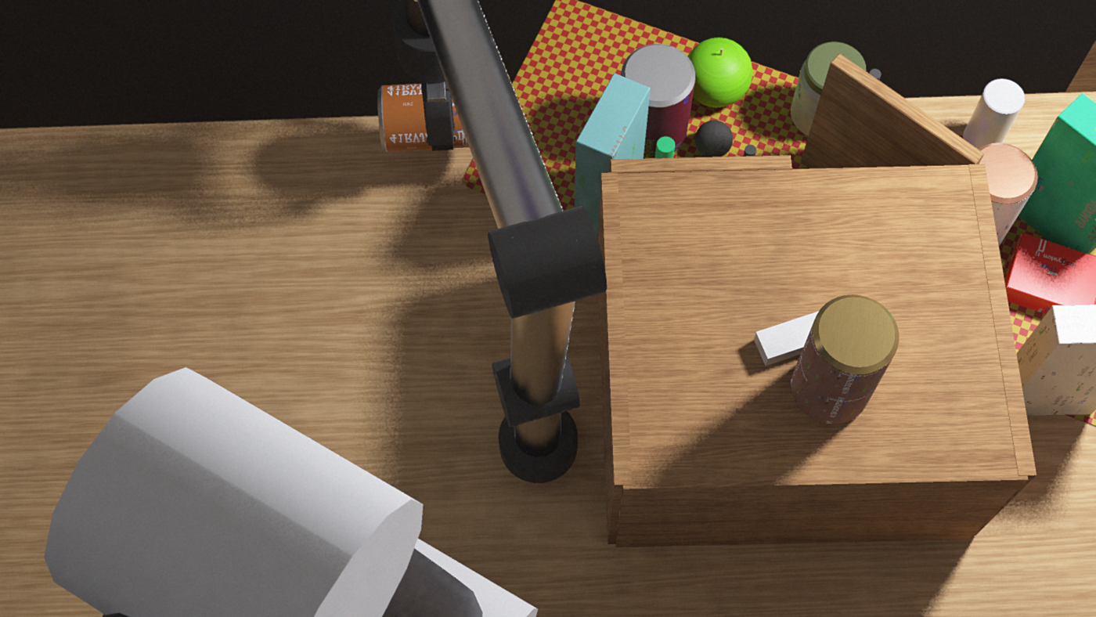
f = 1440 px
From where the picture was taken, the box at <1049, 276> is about 1.42 m away.
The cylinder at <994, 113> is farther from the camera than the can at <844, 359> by 0.35 m.
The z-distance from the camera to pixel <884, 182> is 1.29 m.
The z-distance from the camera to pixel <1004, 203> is 1.36 m.
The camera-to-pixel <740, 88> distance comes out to 1.50 m.
